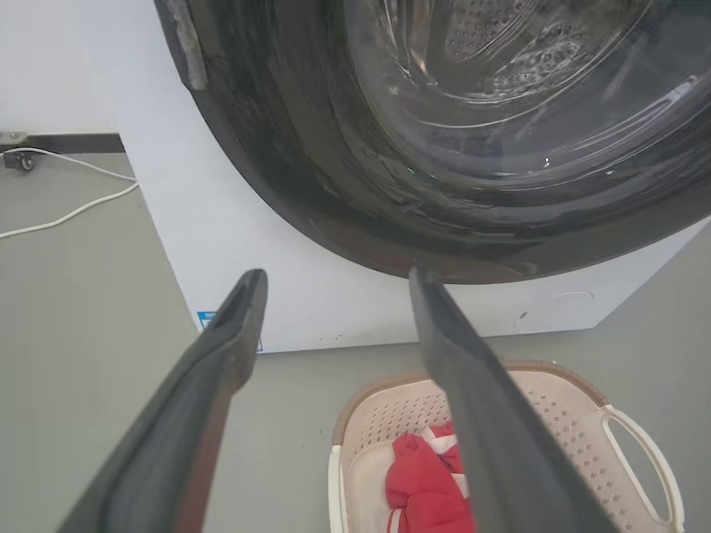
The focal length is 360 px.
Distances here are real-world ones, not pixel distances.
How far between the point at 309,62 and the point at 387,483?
1.392 feet

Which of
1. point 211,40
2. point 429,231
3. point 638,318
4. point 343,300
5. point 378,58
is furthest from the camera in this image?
point 638,318

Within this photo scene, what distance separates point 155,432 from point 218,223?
29.4 centimetres

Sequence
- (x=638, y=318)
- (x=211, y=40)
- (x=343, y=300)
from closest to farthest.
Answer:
(x=211, y=40) → (x=343, y=300) → (x=638, y=318)

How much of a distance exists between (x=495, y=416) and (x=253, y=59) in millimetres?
219

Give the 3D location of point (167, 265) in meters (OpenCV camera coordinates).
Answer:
(-0.351, -0.002, 0.666)

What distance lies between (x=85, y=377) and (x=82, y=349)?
0.052 m

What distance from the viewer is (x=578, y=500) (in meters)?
0.049

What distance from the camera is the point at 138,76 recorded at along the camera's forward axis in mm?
223

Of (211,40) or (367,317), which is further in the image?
(367,317)

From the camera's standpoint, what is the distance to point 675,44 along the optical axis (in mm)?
273

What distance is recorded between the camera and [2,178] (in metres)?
0.802

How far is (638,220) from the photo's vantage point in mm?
336

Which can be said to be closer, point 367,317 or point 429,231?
point 429,231

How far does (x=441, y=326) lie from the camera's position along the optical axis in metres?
0.081

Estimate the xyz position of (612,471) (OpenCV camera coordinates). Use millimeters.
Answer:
(266, 213, 376)

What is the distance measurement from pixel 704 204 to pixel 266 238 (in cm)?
40.4

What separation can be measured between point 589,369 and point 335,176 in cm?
55.1

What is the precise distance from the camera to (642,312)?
2.194 feet

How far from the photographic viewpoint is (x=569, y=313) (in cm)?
55.5

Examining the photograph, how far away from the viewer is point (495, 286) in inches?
18.50

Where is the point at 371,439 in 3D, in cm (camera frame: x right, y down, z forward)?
(2.0, 21.4, 45.5)

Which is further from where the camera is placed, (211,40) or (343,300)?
(343,300)
